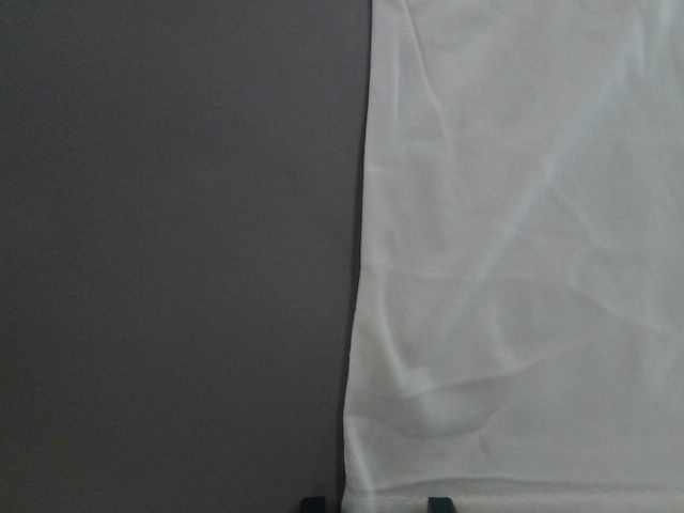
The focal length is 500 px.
Measured from the camera, the pale cream thin cloth shirt at [524, 257] is 0.17 m away.
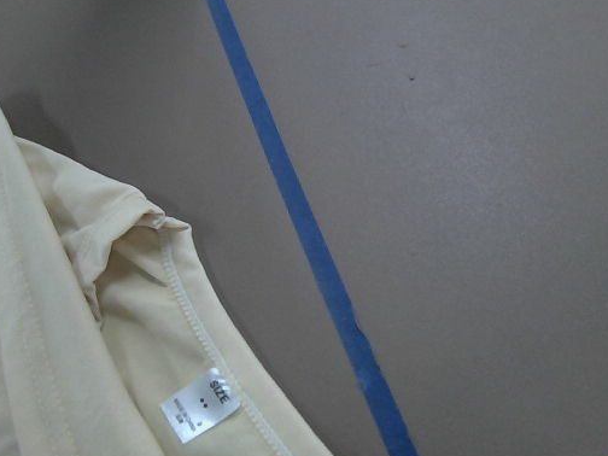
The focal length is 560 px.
Measured from the camera, the point at [354, 247] is 0.24 m away.
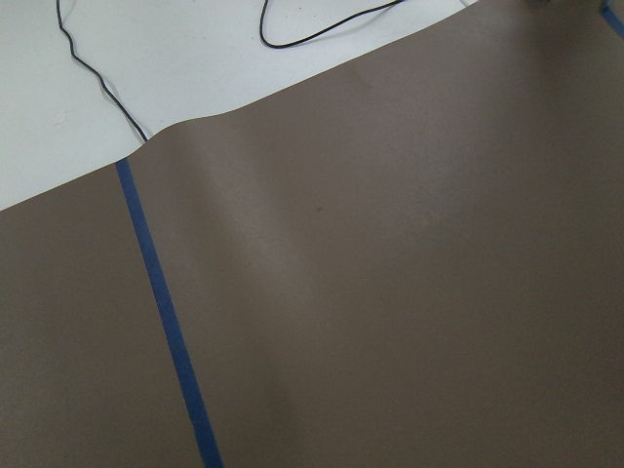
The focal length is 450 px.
Measured from the camera, the point at [506, 132] is 0.32 m away.
